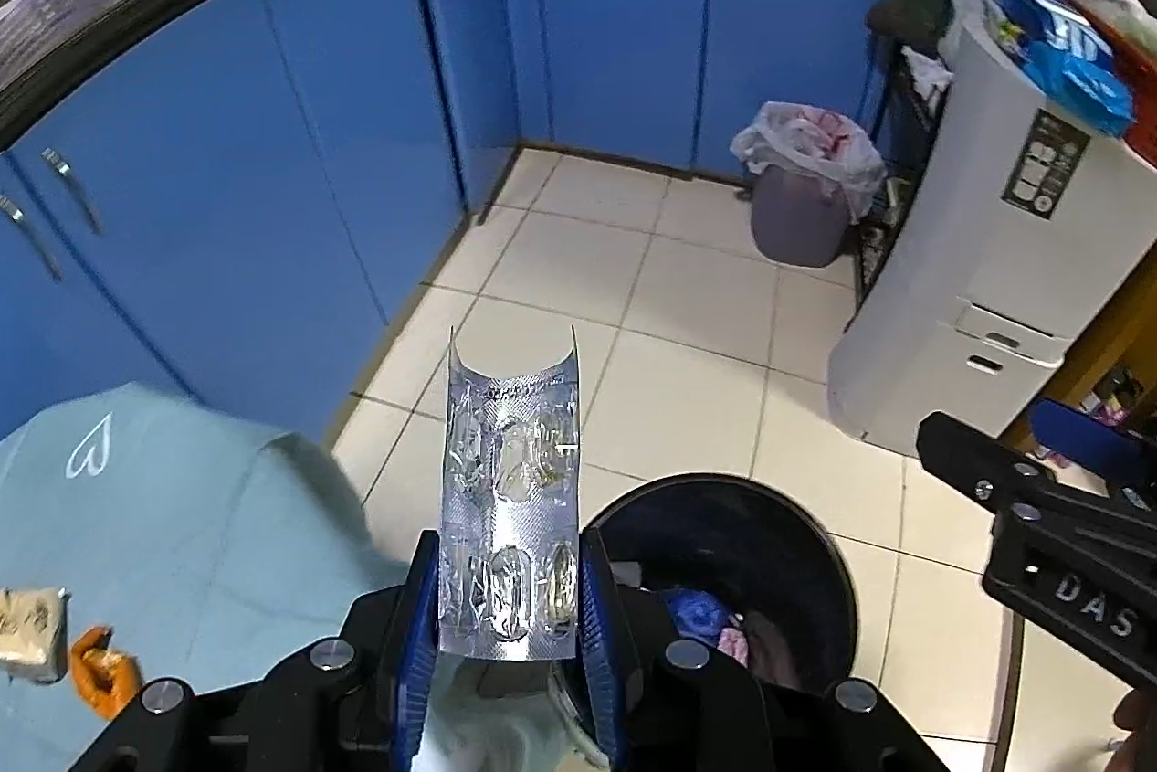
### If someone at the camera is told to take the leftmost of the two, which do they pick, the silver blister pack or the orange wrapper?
The orange wrapper.

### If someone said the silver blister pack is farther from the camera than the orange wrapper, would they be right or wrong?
Wrong.

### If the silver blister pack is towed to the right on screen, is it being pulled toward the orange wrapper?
No.

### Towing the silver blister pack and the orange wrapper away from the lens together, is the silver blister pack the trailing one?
Yes.

